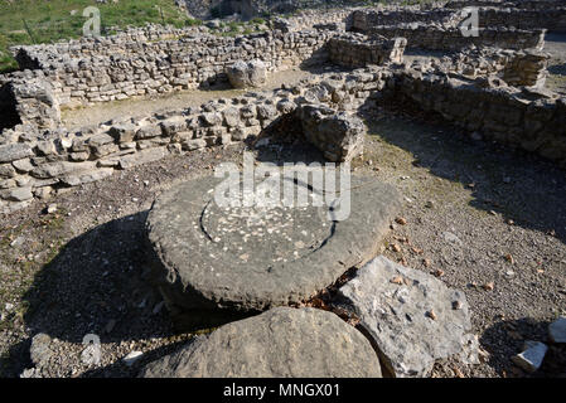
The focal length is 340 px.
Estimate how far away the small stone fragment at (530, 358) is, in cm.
282.2
